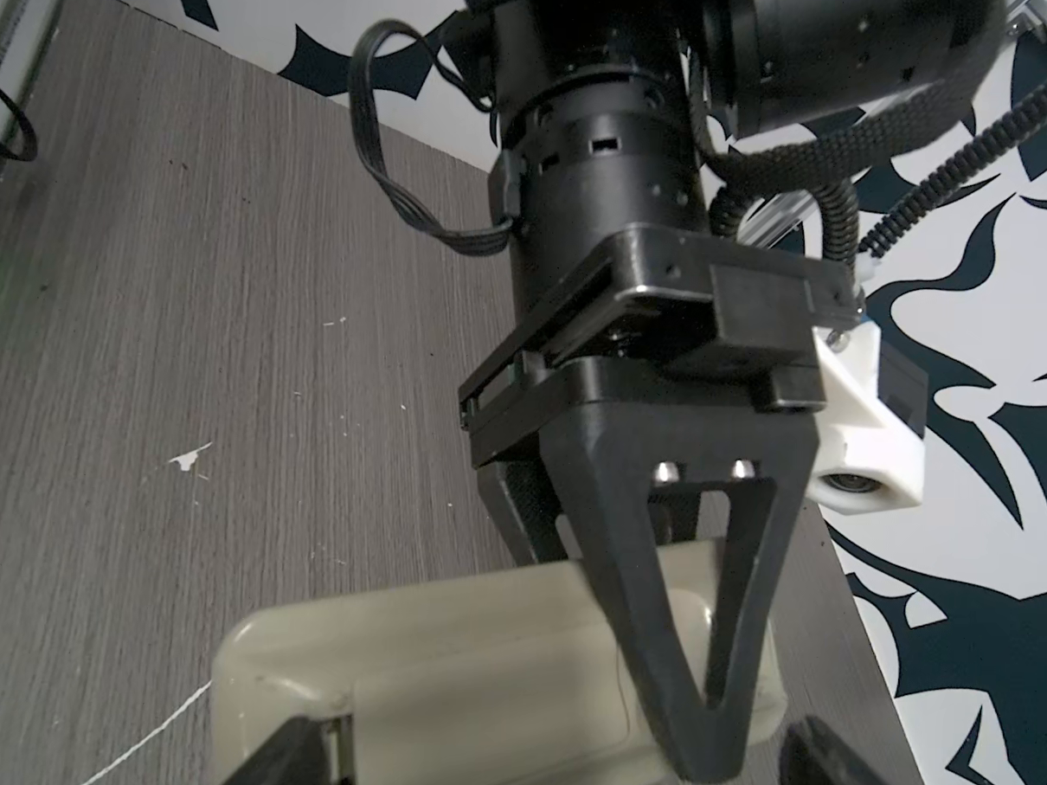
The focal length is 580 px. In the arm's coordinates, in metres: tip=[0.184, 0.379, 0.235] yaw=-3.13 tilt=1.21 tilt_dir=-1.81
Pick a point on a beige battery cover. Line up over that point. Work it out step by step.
Beige battery cover: at (465, 683)
Where the gripper would land: (491, 766)
Error right in the picture ≈ -0.009 m
Error up in the picture ≈ 0.011 m
Picture right, in the arm's axes = (cos(yaw), sin(yaw)) = (cos(-3.13), sin(-3.13)) = (-1.000, -0.012)
Picture up, in the arm's axes = (-sin(yaw), cos(yaw)) = (0.012, -1.000)
Move = error right × picture right + error up × picture up = -0.009 × (-1.000, -0.012) + 0.011 × (0.012, -1.000) = (0.009, -0.011) m
Goal = tip + move = (0.184, 0.379) + (0.009, -0.011) = (0.193, 0.368) m
Length of the move = √(0.009² + (-0.011)²) = 0.014 m
Lined up before the move (within 0.02 m)? 0.014 < 0.02, so yes
